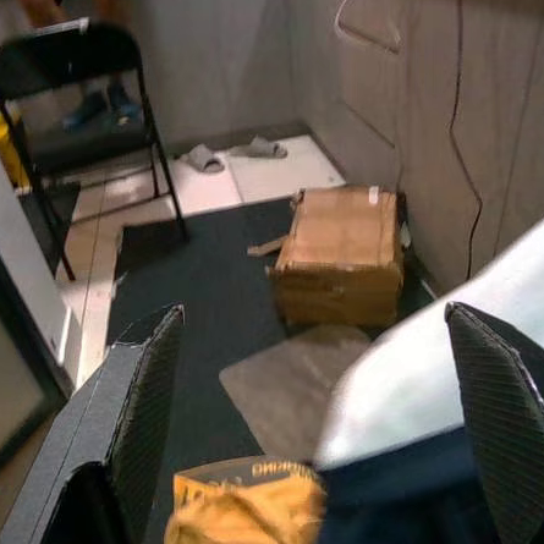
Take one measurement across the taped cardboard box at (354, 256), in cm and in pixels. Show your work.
True size ≈ 26.6 cm
Opposite edges: (280, 256), (401, 256)
Size in the image = 401 - 280 = 121 px
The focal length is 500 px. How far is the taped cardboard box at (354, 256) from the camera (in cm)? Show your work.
Distance from the camera = focal length * true size / size in the image = 500 * 26.6 / 121 = 109.9 cm
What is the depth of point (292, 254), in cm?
112.7
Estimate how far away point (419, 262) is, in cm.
123.4
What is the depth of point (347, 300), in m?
1.105
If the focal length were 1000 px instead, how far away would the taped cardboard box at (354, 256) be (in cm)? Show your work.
Distance from the camera = focal length * true size / size in the image = 1000 * 26.6 / 121 = 219.8 cm
